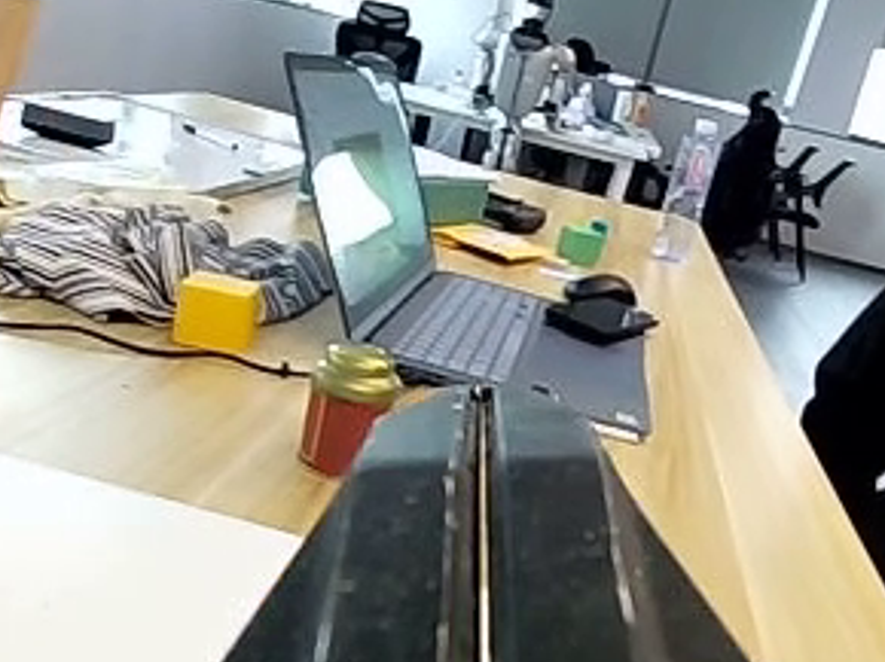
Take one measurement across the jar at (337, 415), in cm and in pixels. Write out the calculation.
Real size ≈ 8.1 cm
Edge pixels: (308, 465), (377, 349)
Size in pixels = √((377 − 308)² + (465 − 349)²) = 135 px
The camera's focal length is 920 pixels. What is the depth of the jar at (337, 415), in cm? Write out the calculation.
Distance from the camera = focal length × real size ÷ size in pixels = 920 × 8.1 ÷ 135 = 55.2 cm
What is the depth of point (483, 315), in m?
1.01
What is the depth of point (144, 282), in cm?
73.7
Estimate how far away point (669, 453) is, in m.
0.77
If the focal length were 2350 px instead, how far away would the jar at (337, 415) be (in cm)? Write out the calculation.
Distance from the camera = focal length × real size ÷ size in pixels = 2350 × 8.1 ÷ 135 = 141.0 cm
